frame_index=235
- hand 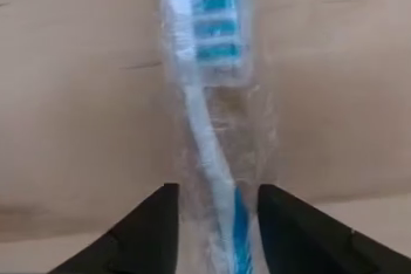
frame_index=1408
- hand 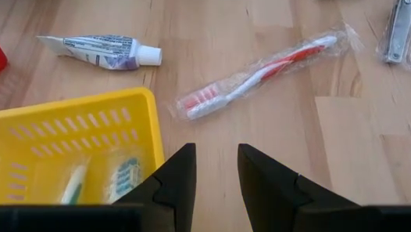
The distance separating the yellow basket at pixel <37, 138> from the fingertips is 126 millimetres.
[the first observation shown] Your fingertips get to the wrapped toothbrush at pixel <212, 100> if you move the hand 3 millimetres left, 30 millimetres up and 3 millimetres forward.
